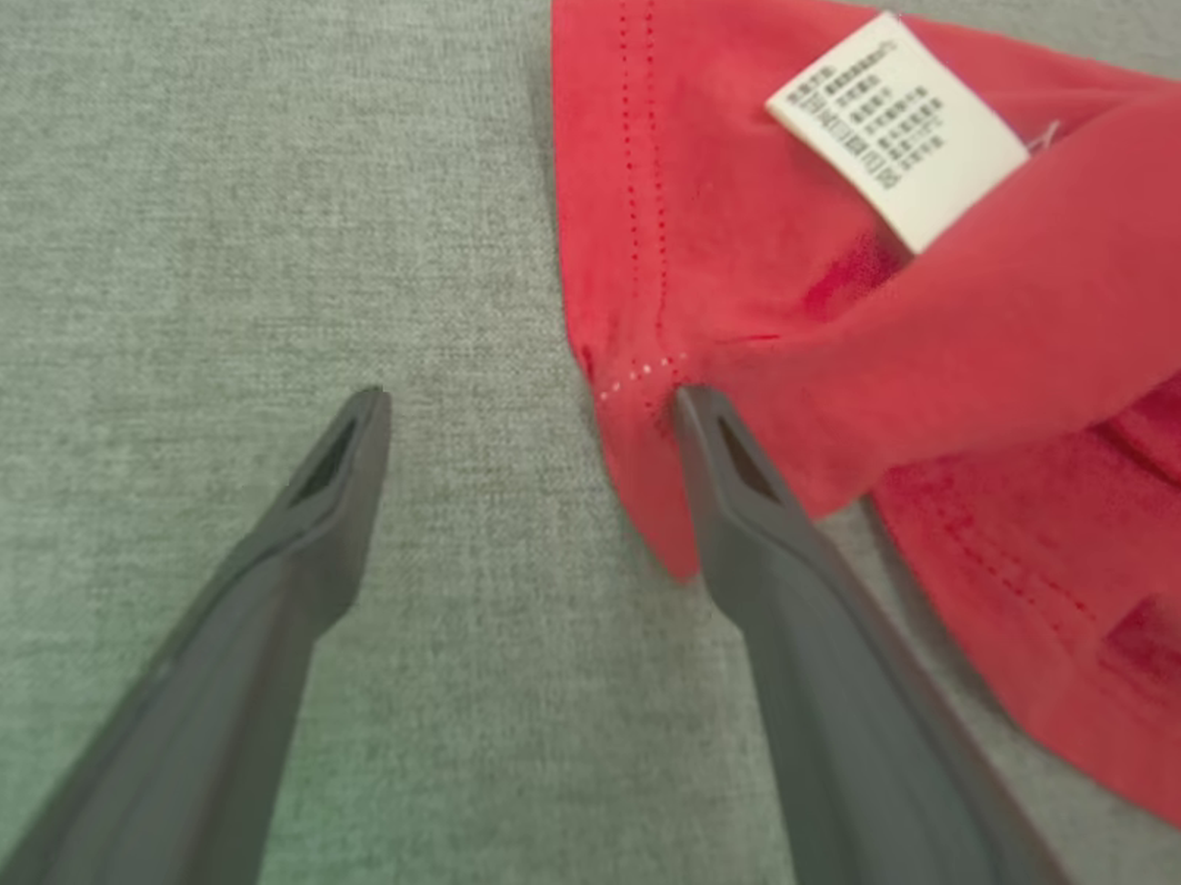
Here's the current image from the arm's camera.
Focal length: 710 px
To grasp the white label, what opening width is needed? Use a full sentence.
Width-wise, the white label comes in at 3.3 cm.

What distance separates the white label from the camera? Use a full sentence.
Looking through the camera, the white label is about 11.0 cm away.

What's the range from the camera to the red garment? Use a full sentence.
The red garment lies at roughly 9.7 cm from the camera.

